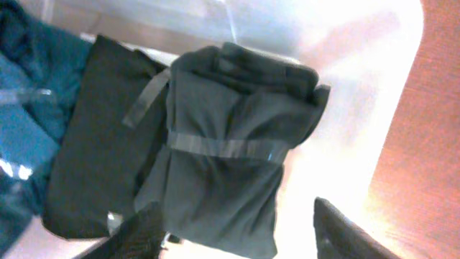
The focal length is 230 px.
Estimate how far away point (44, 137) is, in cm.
19.8
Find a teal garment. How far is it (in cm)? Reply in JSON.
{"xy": [44, 53], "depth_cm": 18.8}
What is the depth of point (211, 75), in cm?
18.9
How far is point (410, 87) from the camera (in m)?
0.241
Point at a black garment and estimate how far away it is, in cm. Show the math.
Position in the image: (104, 160)
Endpoints: (81, 237), (141, 53)
Size in the image = sqrt((141 - 81)^2 + (237 - 53)^2) = 194 px
Real size ≈ 17.7 cm
Depth = focal length * real size / size in the image = 230 * 17.7 / 194 = 21.0 cm
